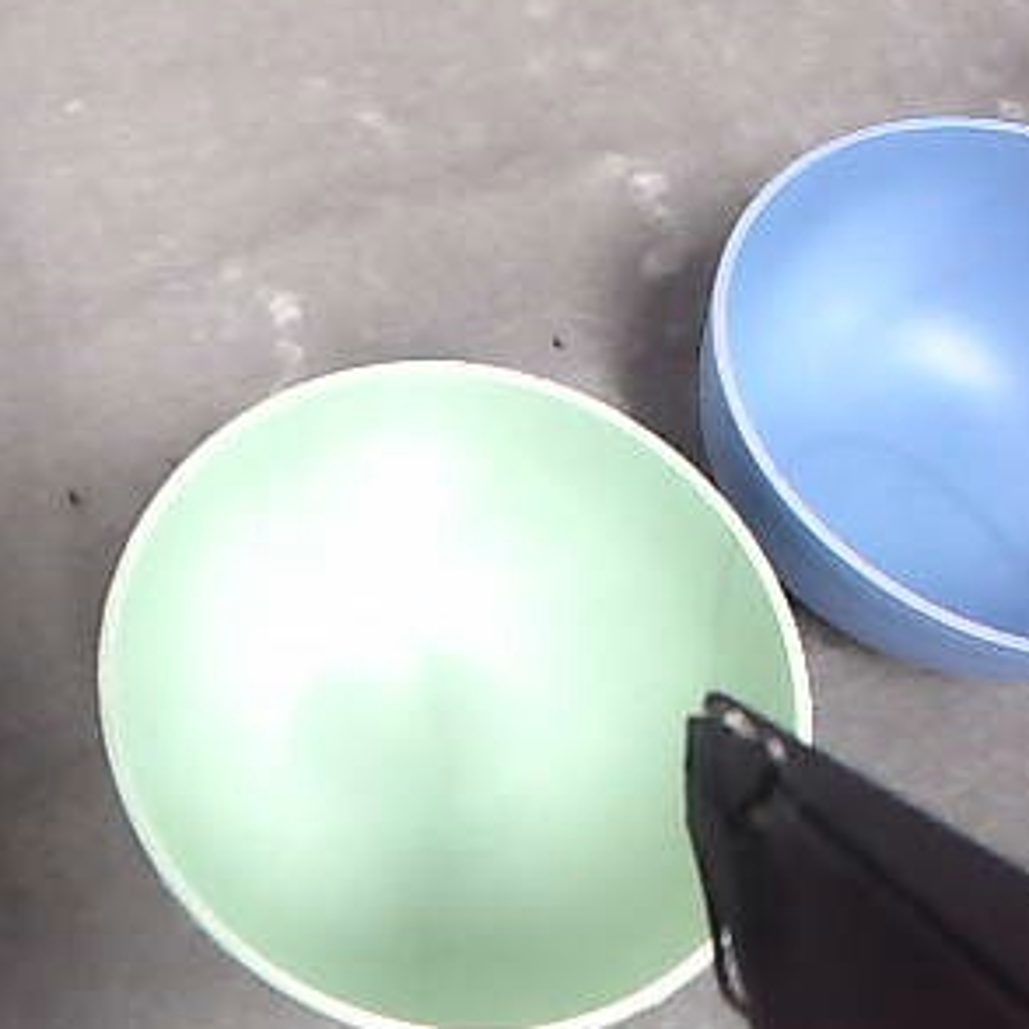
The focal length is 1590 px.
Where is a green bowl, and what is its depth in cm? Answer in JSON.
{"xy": [428, 607], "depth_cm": 40.4}
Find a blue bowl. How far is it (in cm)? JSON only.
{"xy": [1020, 411], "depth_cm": 43.7}
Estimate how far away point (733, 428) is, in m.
0.368
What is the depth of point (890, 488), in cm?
43.5
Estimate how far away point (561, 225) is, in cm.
47.8
